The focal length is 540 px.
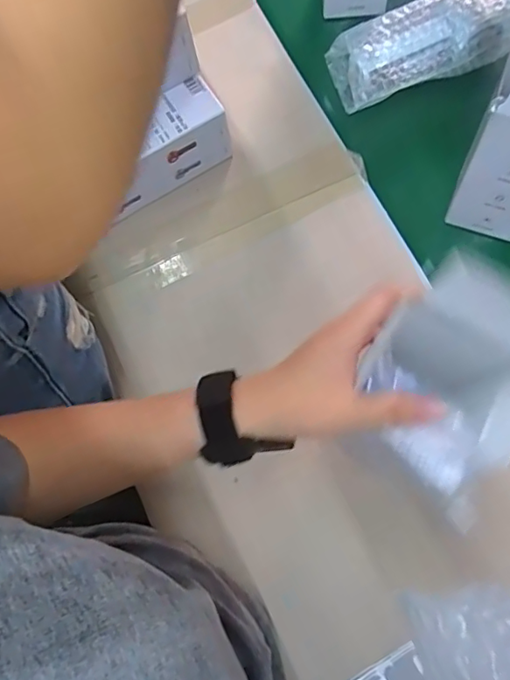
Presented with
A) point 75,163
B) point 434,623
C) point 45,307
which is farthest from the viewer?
point 45,307

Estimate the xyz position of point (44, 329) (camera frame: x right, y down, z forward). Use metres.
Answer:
(-0.148, -0.008, 0.383)

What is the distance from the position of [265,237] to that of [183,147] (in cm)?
11.9

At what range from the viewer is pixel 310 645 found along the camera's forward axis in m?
0.464

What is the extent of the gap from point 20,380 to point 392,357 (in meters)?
0.248

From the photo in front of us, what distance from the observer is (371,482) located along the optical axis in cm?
52.3

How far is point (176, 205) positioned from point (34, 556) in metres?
0.445

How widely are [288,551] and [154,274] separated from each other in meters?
0.304

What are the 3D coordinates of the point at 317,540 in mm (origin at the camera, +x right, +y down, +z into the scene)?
(61, 195, 515)

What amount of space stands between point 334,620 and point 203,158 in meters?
0.467

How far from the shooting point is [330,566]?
500 mm

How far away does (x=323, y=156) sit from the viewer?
0.580 m

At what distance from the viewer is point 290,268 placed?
21.67 inches

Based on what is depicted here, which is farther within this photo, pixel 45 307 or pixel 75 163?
pixel 45 307

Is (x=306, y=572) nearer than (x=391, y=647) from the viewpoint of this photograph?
No

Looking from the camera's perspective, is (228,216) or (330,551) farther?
(228,216)

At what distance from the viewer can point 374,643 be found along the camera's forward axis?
0.451 m

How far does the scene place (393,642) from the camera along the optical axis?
1.462ft

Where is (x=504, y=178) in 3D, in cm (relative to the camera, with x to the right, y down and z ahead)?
(21.1, -13.6, 45.1)

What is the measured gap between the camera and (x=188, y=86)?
0.534 metres

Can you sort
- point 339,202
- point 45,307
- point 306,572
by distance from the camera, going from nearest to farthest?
point 45,307 < point 306,572 < point 339,202

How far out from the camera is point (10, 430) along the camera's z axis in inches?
12.64

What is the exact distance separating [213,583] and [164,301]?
0.281 metres
